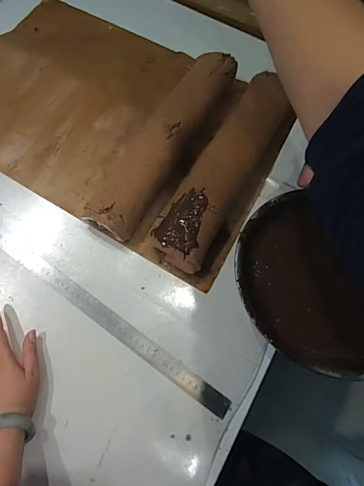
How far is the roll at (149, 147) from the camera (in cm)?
59.5
